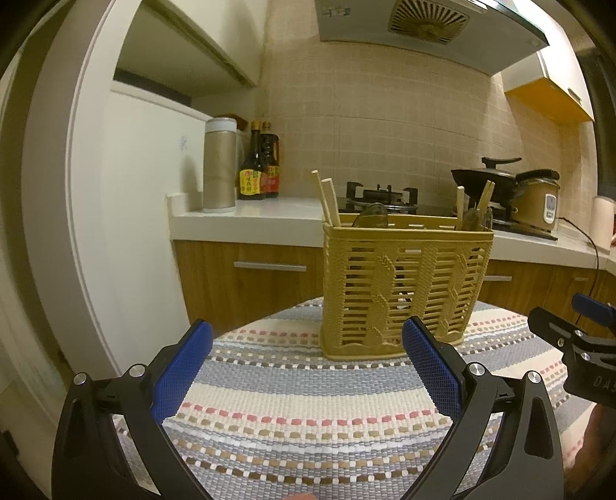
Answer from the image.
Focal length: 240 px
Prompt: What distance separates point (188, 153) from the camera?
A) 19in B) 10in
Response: A)

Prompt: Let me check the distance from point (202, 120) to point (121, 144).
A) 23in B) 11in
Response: B)

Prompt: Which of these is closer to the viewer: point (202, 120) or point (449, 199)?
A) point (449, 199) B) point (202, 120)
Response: B)

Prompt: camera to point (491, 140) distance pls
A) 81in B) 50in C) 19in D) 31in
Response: D)

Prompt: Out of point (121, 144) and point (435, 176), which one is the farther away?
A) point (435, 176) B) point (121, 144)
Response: A)

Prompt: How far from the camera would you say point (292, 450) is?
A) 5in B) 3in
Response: A)

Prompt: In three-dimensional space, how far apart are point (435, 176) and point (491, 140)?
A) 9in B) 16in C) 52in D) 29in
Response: B)

